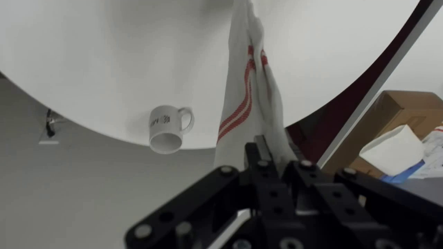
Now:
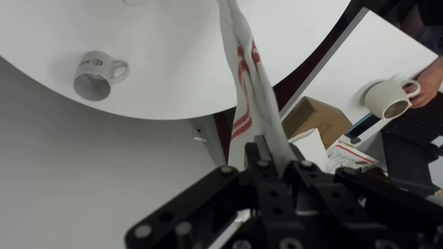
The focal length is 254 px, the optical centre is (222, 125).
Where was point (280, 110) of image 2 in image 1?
[355, 108]
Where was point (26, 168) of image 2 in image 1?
[128, 207]
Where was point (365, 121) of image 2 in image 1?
out of view
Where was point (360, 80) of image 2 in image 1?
out of view
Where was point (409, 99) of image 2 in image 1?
out of view
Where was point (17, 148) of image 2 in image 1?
[118, 190]
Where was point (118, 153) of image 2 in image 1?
[197, 176]
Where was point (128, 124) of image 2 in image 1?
hidden
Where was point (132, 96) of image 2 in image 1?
[200, 133]
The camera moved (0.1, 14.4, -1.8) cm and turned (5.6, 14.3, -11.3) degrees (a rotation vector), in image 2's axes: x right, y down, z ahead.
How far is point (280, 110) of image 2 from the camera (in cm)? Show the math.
Same point in image 1: (355, 108)
Lens distortion: small
Without the rotation = (355, 108) rotated by (-5.6, -14.3, 11.3) degrees = (281, 151)
Parallax in y = 151 − 110 = 41 px
Pixels from centre = 151 − 125 = 26 px
Depth = (focal length × move down − pixels from centre × move ahead) / parallax = (254 × 14.4 − 26 × (-1.8)) / 41 = (3657.6 − (-46.8)) / 41 = 3704.4 / 41 = 90.4 cm
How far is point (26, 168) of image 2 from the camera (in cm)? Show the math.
Same point in image 1: (128, 207)
Lens distortion: small
Without the rotation = (128, 207) rotated by (-5.6, -14.3, 11.3) degrees = (21, 219)
Parallax in y = 219 − 168 = 51 px
Pixels from centre = 219 − 125 = 94 px
Depth = (focal length × move down − pixels from centre × move ahead) / parallax = (254 × 14.4 − 94 × (-1.8)) / 51 = (3657.6 − (-169.2)) / 51 = 3826.8 / 51 = 75.0 cm
